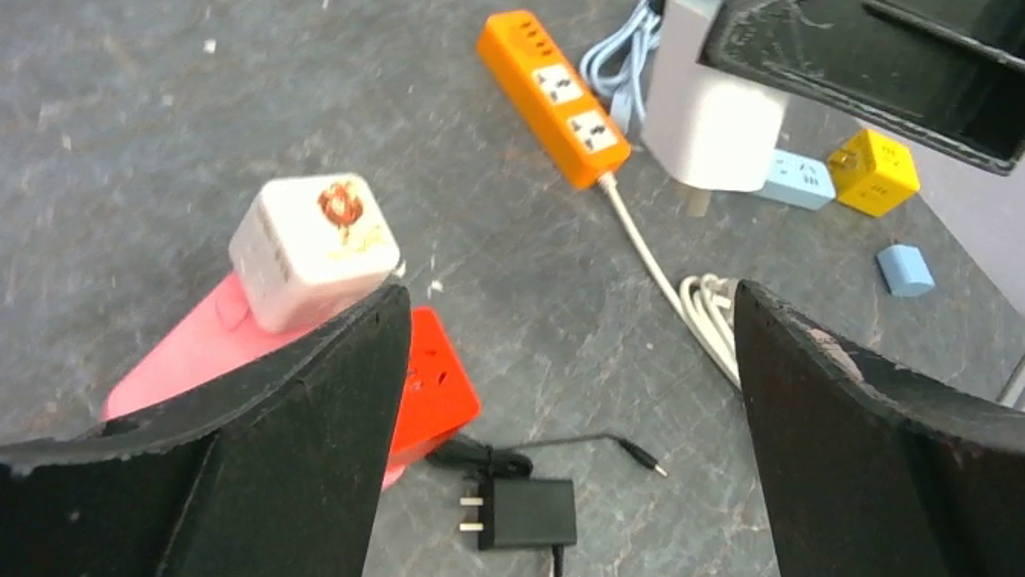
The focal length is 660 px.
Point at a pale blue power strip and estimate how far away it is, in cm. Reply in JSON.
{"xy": [798, 183], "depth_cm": 61.8}
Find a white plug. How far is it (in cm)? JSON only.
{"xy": [314, 253], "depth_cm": 29.9}
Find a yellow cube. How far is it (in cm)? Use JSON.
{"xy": [870, 165], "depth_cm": 64.3}
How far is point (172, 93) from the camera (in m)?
0.411
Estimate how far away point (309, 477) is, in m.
0.092
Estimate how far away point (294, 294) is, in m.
0.299
